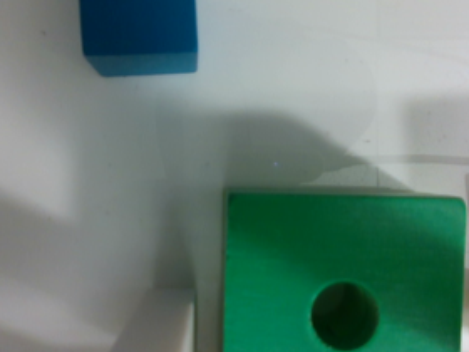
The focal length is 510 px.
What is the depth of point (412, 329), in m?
0.129
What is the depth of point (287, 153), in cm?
15.8
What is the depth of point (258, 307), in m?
0.128
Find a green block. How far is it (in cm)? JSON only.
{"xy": [288, 262], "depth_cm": 12.8}
